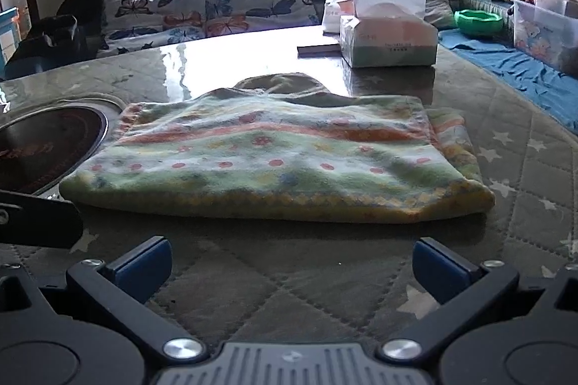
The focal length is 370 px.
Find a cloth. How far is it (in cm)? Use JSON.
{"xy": [268, 148], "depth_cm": 28.0}
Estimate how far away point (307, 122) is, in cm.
31.3
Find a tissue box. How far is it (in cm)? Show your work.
Position in the image: (371, 41)
Edges: (387, 66), (389, 18)
Apparent span = sqrt((389 - 387)^2 + (66 - 18)^2) = 48 px
Physical span ≈ 6.4 cm
Depth = focal length * physical span / apparent span = 370 * 6.4 / 48 = 49.3 cm
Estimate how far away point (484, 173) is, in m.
0.28
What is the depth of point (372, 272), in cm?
20.4
